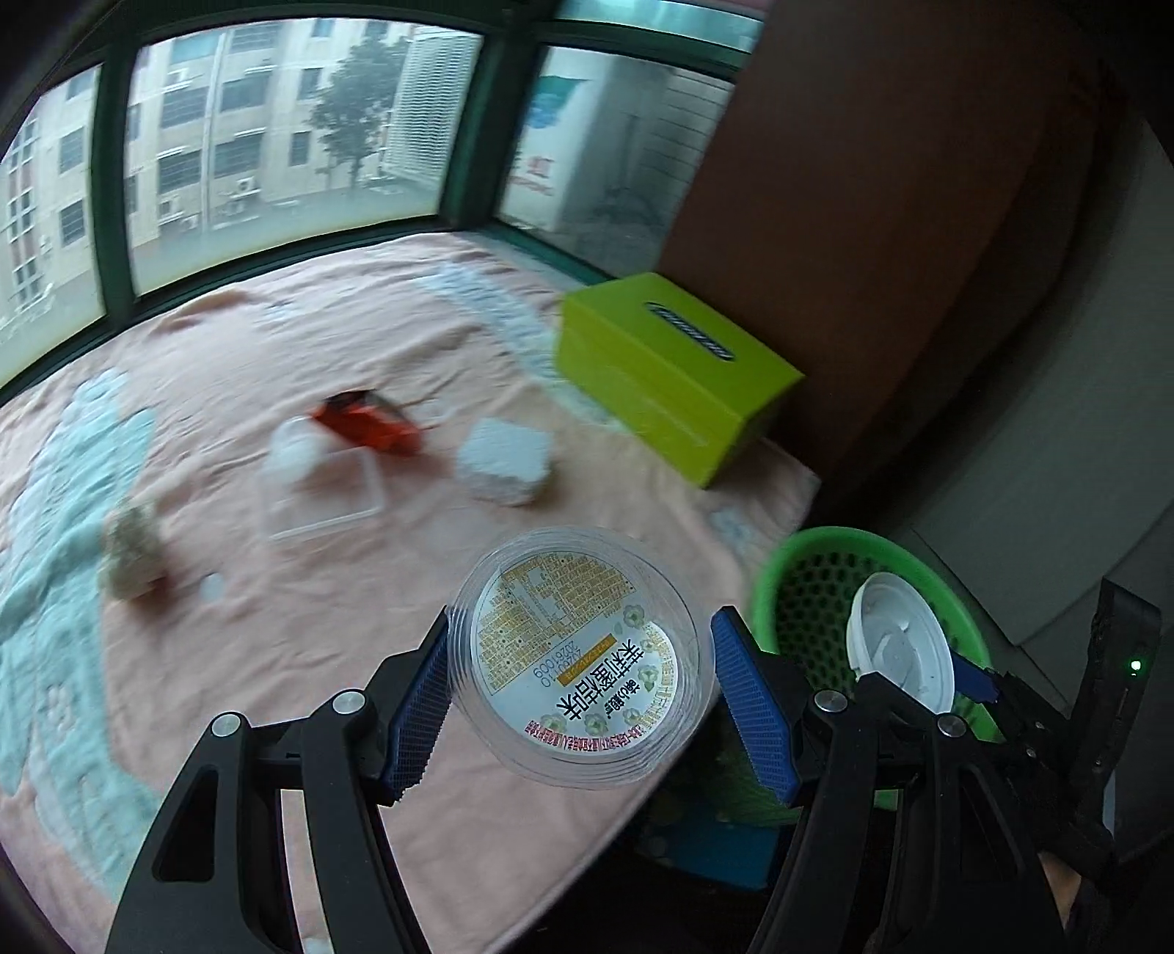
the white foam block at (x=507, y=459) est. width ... 6.8 centimetres
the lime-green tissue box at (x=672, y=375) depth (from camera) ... 35.4 centimetres
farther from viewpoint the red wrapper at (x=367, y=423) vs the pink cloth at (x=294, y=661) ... the red wrapper
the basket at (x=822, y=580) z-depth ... 39.7 centimetres
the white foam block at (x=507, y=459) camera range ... 31.7 centimetres
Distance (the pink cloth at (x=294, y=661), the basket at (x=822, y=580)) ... 44.3 centimetres
